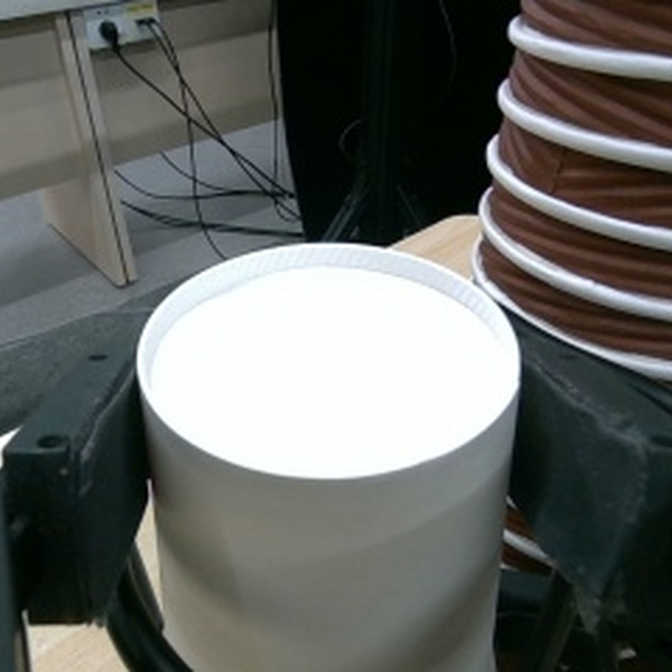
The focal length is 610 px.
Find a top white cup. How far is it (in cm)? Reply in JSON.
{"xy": [329, 368], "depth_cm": 8.6}
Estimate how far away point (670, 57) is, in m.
0.10
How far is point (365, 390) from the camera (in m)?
0.08
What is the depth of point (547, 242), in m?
0.13
